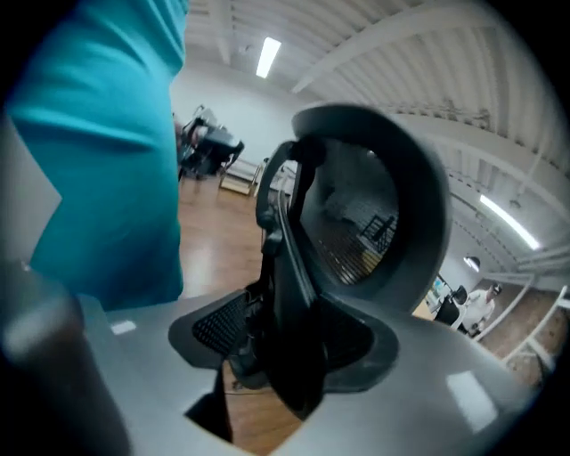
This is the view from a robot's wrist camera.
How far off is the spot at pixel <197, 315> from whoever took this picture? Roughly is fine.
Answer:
~5 centimeters
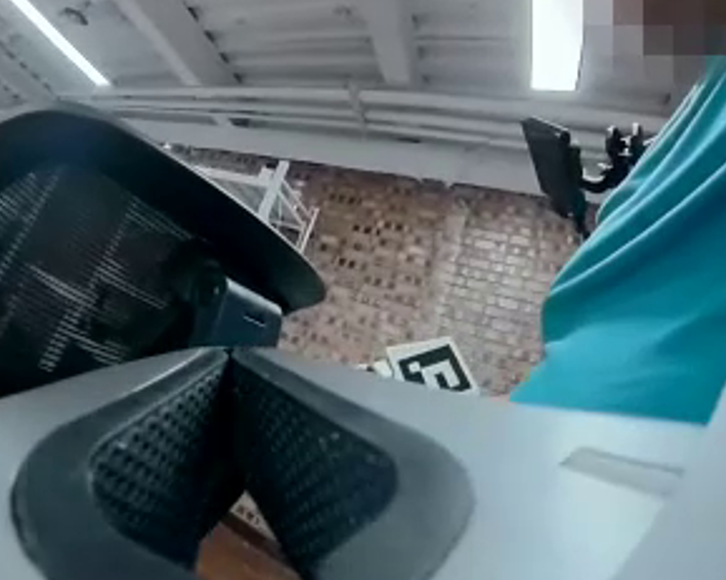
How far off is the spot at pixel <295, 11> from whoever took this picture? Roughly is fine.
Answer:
~222 centimeters
